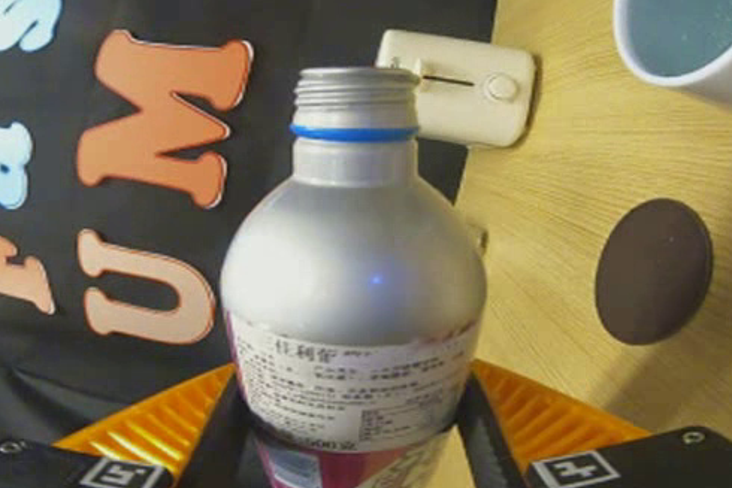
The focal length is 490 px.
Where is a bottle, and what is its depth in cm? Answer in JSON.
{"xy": [353, 263], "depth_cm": 9.7}
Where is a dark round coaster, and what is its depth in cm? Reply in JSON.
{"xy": [658, 252], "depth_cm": 24.4}
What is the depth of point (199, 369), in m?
0.922
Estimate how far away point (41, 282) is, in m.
0.899
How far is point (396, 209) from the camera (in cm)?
10.4
